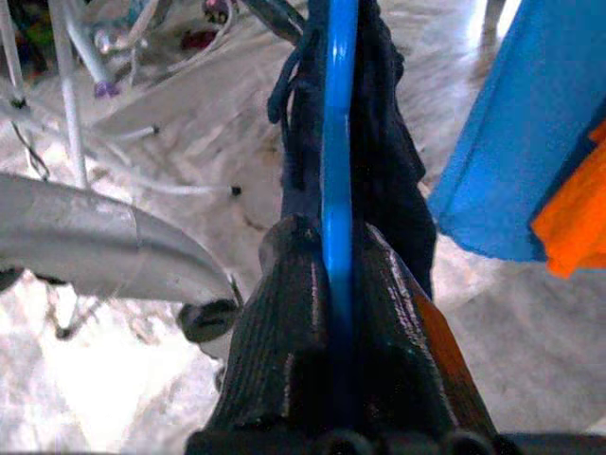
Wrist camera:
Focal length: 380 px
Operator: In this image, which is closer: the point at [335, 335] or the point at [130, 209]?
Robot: point at [335, 335]
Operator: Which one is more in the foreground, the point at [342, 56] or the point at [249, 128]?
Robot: point at [342, 56]
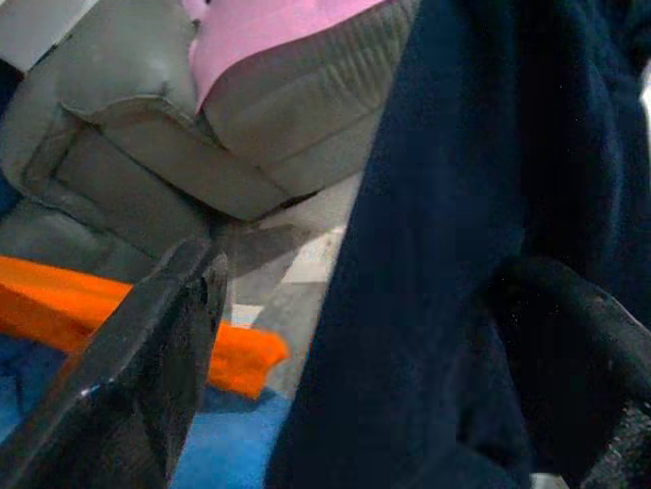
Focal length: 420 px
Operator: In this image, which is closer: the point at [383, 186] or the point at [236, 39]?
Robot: point at [383, 186]
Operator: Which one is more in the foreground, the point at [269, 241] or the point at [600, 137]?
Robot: point at [600, 137]
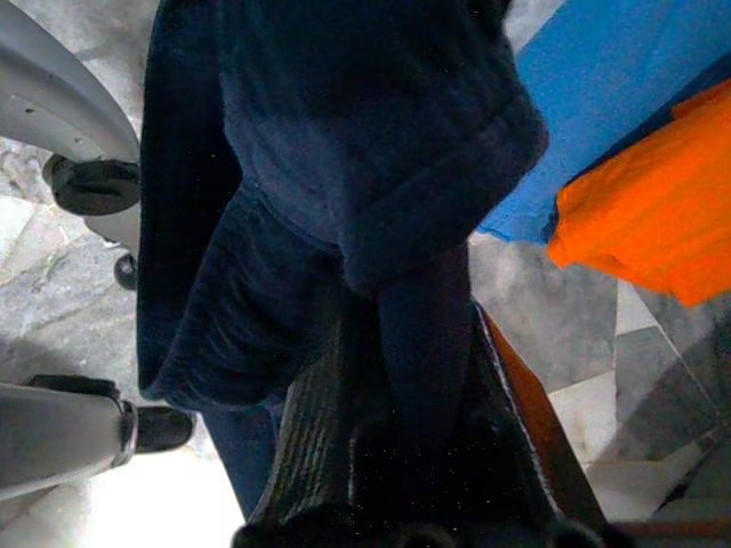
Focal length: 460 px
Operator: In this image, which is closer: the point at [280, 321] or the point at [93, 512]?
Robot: point at [280, 321]
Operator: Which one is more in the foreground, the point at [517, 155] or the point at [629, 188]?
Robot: point at [517, 155]
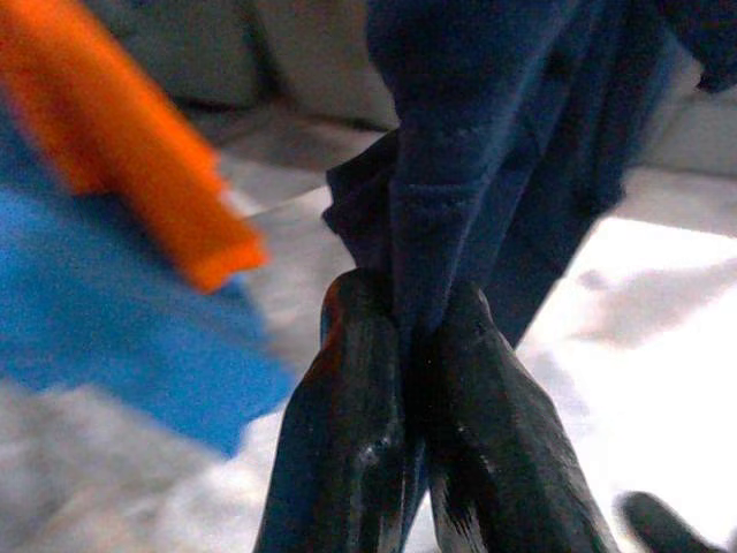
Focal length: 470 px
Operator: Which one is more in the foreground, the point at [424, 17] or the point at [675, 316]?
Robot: point at [424, 17]
